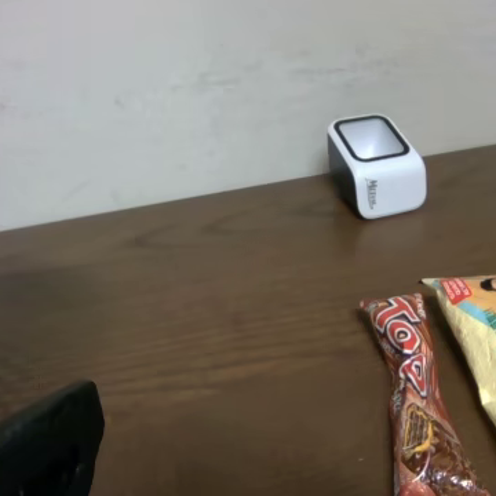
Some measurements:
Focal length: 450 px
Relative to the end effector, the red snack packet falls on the right.
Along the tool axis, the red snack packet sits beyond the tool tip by 9cm.
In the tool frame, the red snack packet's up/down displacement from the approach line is 14cm down.
